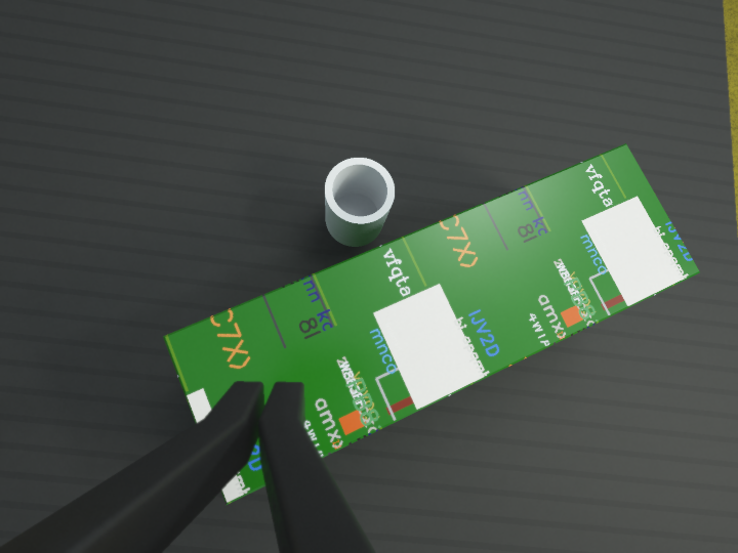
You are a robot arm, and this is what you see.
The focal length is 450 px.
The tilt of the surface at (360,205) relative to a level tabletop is 0 degrees.
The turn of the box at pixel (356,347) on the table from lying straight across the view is 24 degrees.
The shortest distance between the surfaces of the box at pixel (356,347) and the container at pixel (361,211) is 20 mm.
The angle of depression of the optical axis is 77 degrees.
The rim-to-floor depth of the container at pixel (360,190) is 38 mm.
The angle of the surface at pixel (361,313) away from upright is 90 degrees.
